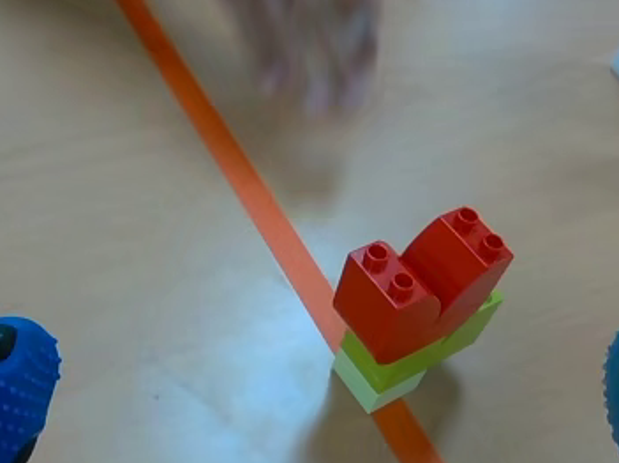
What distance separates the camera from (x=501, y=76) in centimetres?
52.3

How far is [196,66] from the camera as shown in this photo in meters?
0.479

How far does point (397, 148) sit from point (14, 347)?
1.246ft

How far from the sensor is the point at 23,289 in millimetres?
343

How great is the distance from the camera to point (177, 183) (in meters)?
0.406

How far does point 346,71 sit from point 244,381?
0.190 meters

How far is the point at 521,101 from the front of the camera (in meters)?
0.508

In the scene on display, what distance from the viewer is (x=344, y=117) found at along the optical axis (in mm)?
467

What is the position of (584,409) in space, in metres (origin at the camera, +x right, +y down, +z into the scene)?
(0.139, 0.090, 0.348)

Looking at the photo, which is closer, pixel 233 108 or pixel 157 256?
pixel 157 256

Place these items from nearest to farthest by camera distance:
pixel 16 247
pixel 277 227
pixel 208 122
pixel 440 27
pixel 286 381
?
pixel 286 381 → pixel 16 247 → pixel 277 227 → pixel 208 122 → pixel 440 27

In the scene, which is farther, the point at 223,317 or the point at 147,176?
the point at 147,176

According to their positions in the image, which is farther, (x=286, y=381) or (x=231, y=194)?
(x=231, y=194)

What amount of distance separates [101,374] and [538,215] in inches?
10.87

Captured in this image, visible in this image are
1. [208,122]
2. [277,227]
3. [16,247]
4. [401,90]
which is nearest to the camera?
[16,247]

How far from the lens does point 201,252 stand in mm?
376

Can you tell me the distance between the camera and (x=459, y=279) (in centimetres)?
27.6

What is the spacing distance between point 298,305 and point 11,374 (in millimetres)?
272

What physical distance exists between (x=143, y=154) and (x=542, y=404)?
26.4cm

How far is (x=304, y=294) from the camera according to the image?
0.368m

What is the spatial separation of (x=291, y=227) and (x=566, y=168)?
196mm

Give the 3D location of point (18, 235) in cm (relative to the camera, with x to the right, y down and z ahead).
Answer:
(-15.5, 0.2, 36.5)

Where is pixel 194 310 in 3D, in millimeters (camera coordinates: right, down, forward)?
(-59, 41, 351)
